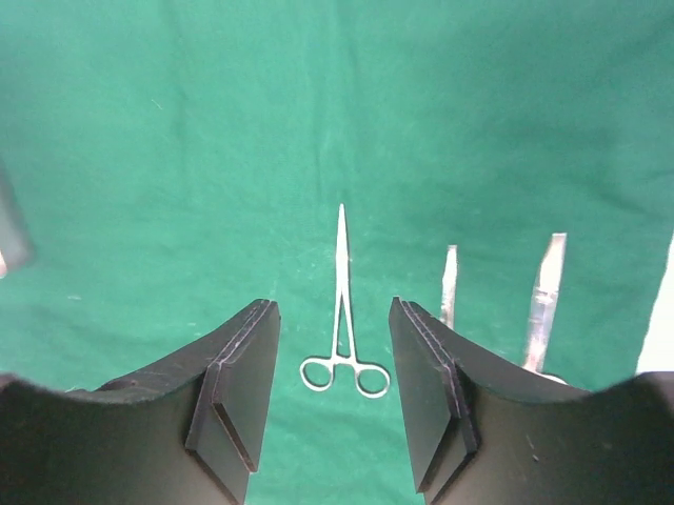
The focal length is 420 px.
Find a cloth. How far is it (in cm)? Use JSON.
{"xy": [187, 141], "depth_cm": 28.5}
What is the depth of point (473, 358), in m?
0.088
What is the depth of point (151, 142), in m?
0.291
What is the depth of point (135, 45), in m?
0.267
